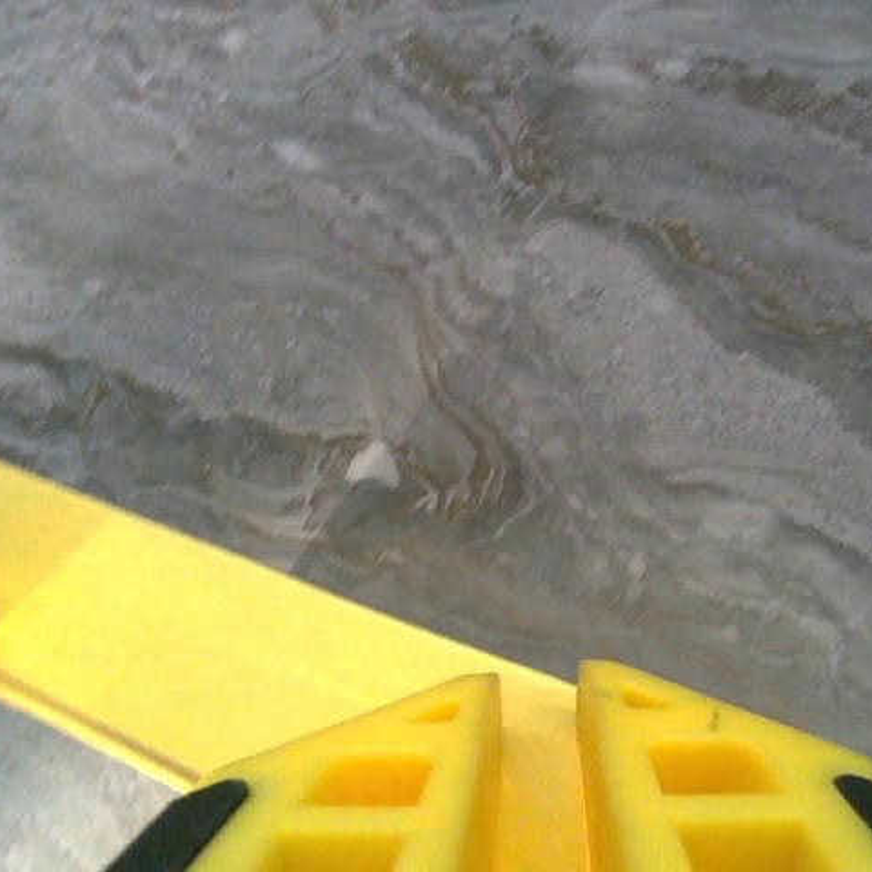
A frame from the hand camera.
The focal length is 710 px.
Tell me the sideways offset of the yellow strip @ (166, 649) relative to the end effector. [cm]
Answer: left 5.8
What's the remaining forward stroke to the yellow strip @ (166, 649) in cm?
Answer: 1.6
